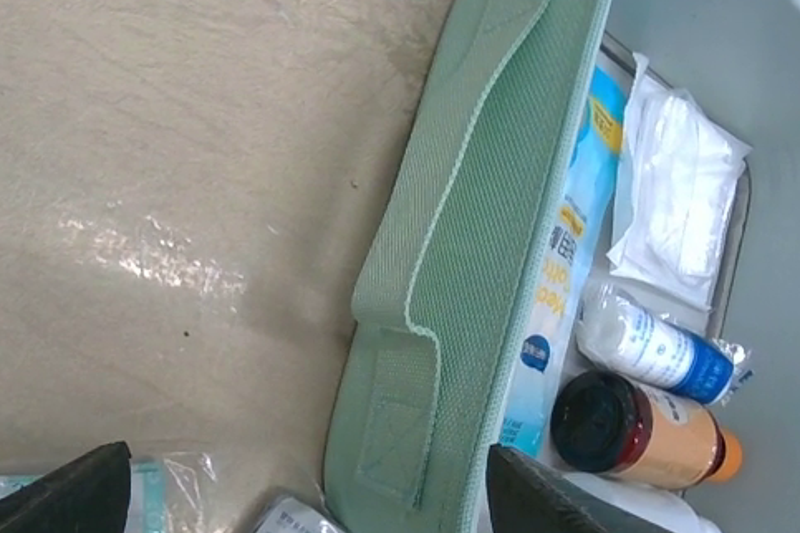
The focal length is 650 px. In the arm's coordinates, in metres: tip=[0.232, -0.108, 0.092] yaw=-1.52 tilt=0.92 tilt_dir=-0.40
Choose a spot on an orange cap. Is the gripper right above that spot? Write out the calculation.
Orange cap: at (734, 452)
Spot straight below the gripper: (196, 413)
Error right in the picture ≈ 0.252 m
Error up in the picture ≈ -0.032 m
Picture right, in the arm's axes = (cos(yaw), sin(yaw)) = (cos(-1.52), sin(-1.52)) = (0.051, -0.999)
Picture up, in the arm's axes = (-sin(yaw), cos(yaw)) = (0.999, 0.051)
Move = error right · picture right + error up · picture up = 0.252 · (0.051, -0.999) + (-0.032) · (0.999, 0.051) = (-0.019, -0.253) m
New position = tip + move = (0.232, -0.108) + (-0.019, -0.253) = (0.213, -0.361) m
Distance to move = √((-0.019)² + (-0.253)²) = 0.254 m
Lined up (within 0.02 m)? 0.254 ≥ 0.02, so no
